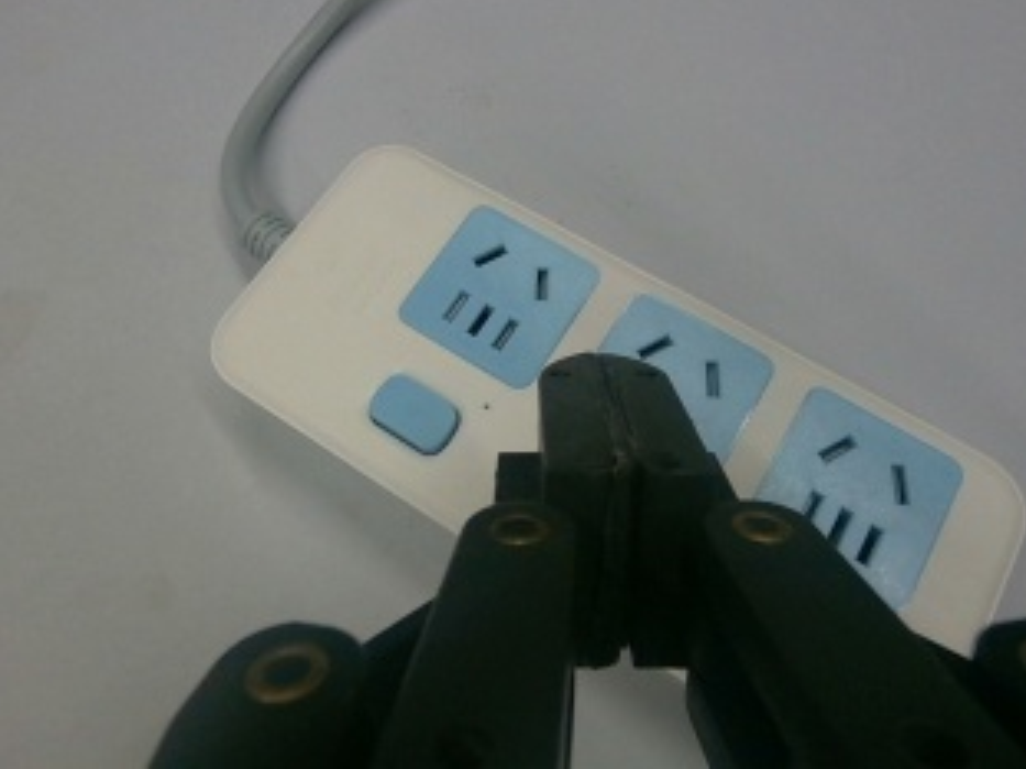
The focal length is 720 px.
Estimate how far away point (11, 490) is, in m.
0.177
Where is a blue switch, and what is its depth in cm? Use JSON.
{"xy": [414, 417], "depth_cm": 14.8}
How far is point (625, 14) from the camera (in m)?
0.220
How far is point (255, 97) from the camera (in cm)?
20.7
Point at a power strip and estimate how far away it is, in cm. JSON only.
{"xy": [324, 292], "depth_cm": 16.0}
